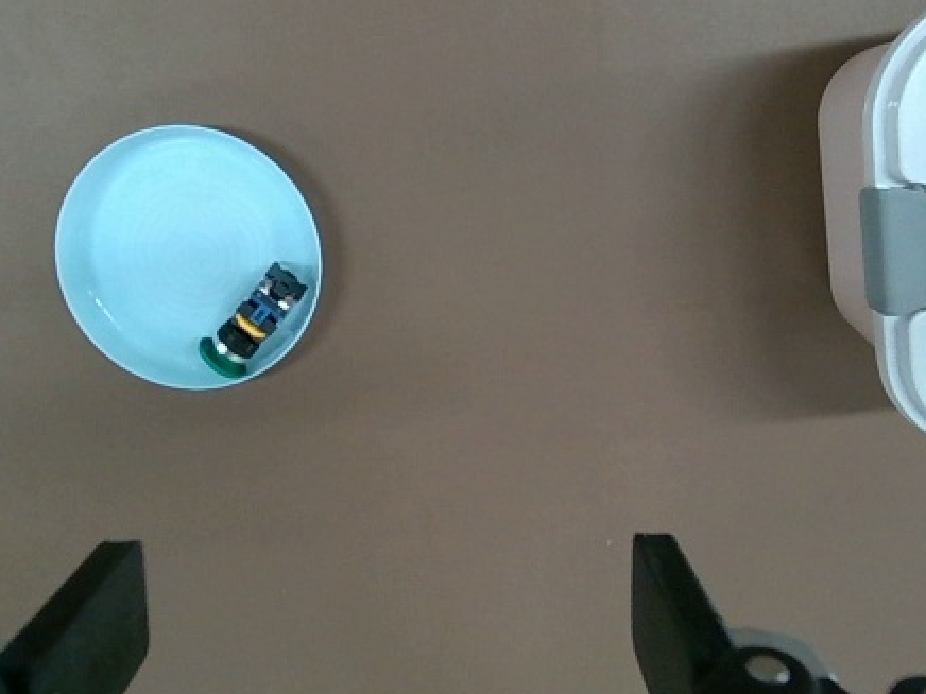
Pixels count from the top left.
**Question:** What's the actual width across the light blue plate at x=177, y=215?
**Answer:** Approximately 18.6 cm.

